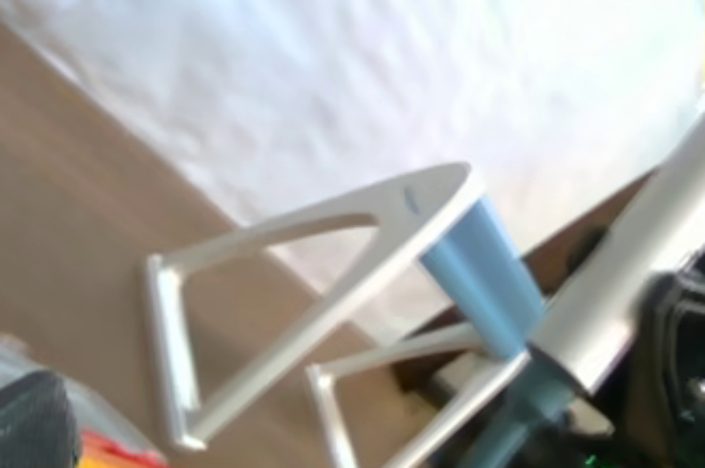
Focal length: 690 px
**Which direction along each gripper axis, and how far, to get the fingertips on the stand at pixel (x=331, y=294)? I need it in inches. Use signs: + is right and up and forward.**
[-2.5, -9.2, 12.7]

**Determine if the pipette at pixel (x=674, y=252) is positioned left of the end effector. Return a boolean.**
False

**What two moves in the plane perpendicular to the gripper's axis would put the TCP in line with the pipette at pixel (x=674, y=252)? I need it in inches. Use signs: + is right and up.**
[3.4, -2.2]

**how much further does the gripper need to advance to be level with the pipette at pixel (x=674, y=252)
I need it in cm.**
12.7

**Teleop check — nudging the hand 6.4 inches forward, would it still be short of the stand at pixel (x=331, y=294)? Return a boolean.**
True

